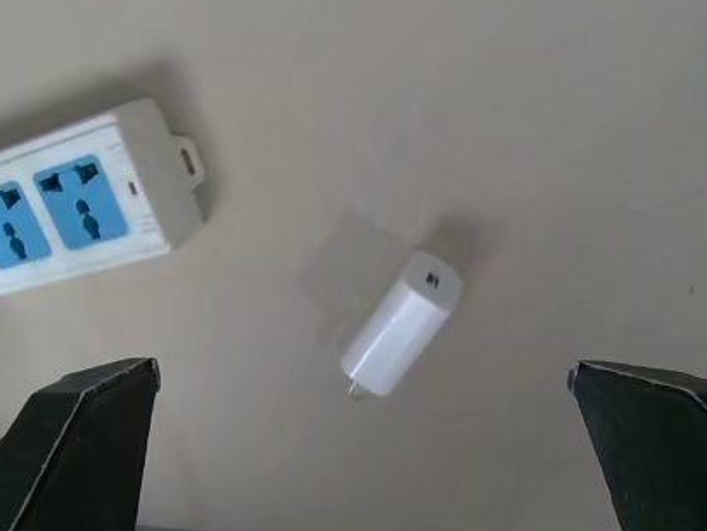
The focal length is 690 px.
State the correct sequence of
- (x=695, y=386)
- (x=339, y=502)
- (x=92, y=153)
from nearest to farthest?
(x=695, y=386)
(x=92, y=153)
(x=339, y=502)

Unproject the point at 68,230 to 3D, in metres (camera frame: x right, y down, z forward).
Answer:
(-0.114, -0.014, 0.266)

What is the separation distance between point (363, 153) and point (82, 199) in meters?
0.110

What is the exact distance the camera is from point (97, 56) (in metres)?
0.270

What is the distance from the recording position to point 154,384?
101 mm

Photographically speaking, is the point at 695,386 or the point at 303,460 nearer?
the point at 695,386

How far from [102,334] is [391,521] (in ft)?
0.562

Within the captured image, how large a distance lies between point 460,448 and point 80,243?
0.608ft

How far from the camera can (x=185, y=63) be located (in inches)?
10.43

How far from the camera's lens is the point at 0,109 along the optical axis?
0.289 meters

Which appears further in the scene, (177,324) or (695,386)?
(177,324)

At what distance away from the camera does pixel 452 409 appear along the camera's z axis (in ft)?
0.976

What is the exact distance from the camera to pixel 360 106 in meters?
0.258

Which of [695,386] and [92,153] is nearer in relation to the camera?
[695,386]

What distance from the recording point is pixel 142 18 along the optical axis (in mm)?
261

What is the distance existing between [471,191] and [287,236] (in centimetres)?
7.7

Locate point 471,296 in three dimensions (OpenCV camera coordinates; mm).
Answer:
(46, 13, 276)

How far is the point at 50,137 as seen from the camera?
25.4cm

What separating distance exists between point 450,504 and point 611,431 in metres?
0.244

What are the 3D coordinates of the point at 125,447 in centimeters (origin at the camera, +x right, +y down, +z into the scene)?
(-3.0, 2.4, 8.5)

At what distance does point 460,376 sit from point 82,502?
0.235m

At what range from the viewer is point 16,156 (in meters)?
0.260

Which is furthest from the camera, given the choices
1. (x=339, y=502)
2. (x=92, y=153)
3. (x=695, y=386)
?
(x=339, y=502)
